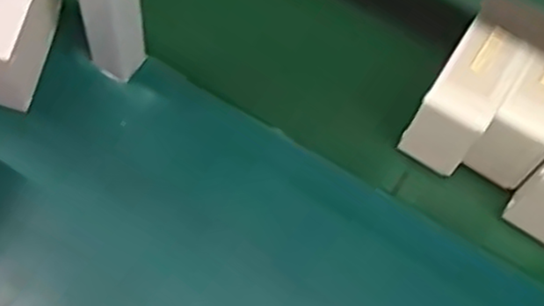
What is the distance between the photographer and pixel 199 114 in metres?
0.646

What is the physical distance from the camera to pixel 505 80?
594mm

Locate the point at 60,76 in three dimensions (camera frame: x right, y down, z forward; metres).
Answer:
(-0.206, -0.075, 0.659)

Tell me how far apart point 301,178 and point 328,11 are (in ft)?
0.843

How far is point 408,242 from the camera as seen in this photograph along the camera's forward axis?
0.664 meters

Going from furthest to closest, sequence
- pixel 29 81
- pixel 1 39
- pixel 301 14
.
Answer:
pixel 301 14
pixel 29 81
pixel 1 39

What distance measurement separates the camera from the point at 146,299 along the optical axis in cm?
62.6

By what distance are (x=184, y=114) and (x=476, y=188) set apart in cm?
27.6

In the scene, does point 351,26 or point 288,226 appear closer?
point 288,226

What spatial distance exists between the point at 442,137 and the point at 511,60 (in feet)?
0.275

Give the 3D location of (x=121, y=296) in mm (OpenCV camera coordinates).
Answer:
(-136, 130, 618)

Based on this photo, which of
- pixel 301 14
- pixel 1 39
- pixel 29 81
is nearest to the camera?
pixel 1 39

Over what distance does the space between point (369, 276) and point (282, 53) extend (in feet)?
0.978

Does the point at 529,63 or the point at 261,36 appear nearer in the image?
the point at 529,63

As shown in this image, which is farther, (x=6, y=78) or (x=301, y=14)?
(x=301, y=14)

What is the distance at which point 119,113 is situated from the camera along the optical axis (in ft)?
2.123

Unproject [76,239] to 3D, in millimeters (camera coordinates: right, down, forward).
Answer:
(-175, 78, 608)

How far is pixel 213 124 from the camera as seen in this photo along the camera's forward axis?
0.645 meters

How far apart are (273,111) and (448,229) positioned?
0.927 feet

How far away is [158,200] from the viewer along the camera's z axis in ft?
2.086

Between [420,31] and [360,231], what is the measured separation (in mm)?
301

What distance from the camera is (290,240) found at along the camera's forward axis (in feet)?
2.154

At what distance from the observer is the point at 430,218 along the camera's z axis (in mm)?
662
